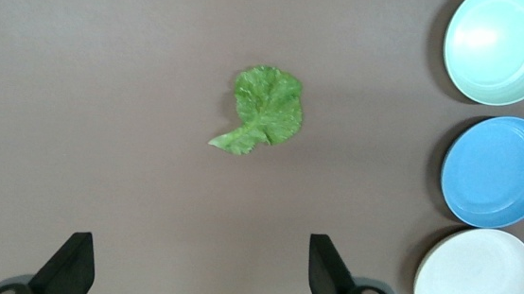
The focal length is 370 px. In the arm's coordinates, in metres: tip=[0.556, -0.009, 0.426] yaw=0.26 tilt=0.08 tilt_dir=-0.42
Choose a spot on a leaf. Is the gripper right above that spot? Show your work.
Leaf: at (266, 91)
Spot straight below the gripper: (201, 118)
Offset right in the image: about 0.103 m
Offset up in the image: about 0.043 m
Image right, in the arm's axes = (cos(yaw), sin(yaw)) = (cos(0.26), sin(0.26)) = (0.966, 0.257)
Image up, in the arm's axes = (-sin(yaw), cos(yaw)) = (-0.257, 0.966)
Move = offset right * image right + offset up * image up = 0.103 * (0.966, 0.257) + 0.043 * (-0.257, 0.966) = (0.088, 0.068) m
New position = tip + move = (0.556, -0.009) + (0.088, 0.068) = (0.644, 0.059) m
Length of the move = sqrt(0.088^2 + 0.068^2) = 0.111 m
Lined up (within 0.02 m)? 0.111 >= 0.02, so no
